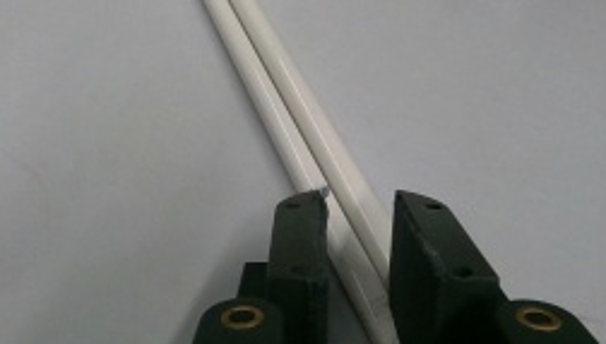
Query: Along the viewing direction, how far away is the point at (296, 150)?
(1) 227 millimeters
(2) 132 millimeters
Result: 2
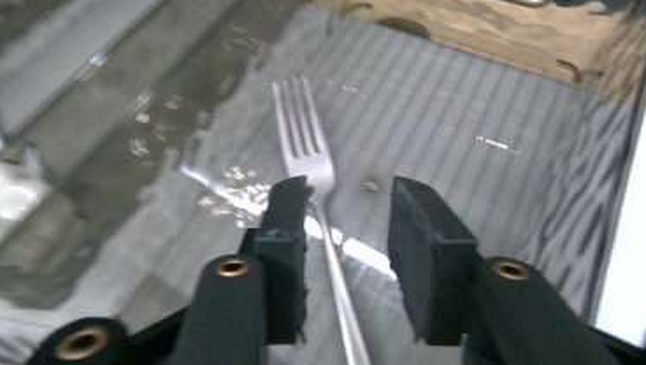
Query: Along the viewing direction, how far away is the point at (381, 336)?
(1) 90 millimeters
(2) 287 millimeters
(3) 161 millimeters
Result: 3
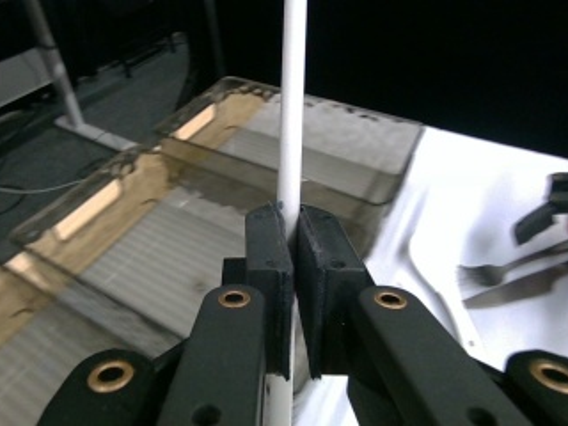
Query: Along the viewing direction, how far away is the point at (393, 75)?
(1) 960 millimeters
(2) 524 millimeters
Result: 1
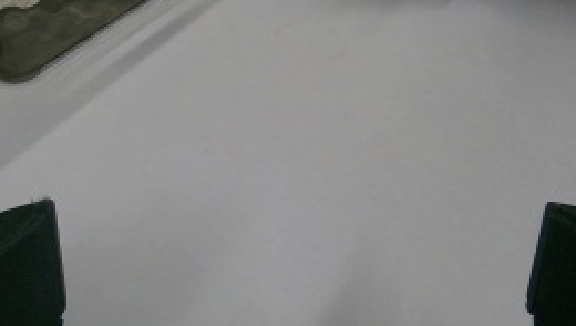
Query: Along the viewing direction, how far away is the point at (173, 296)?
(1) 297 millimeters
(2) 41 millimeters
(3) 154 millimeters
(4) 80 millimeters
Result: 3
